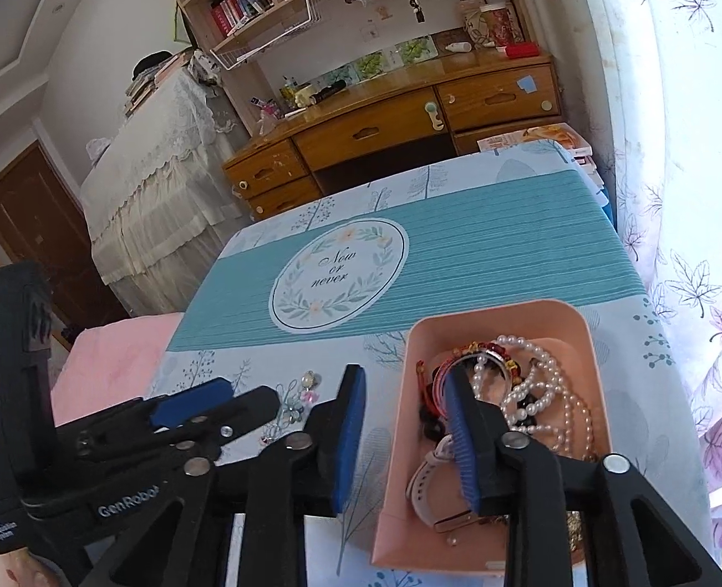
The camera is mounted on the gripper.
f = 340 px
Is the spot at <486, 82> farther from the camera than the spot at <670, 455>? True or false?
=> true
Is the pale watch @ <423, 482> farther from the camera than the spot at <416, 570>? True or false?
=> true
Is the spot at <679, 305> farther from the camera than the spot at <255, 236>? True or false?
=> false
Is the spot at <184, 143> farther from the camera than the spot at <496, 551>? True or false?
=> true
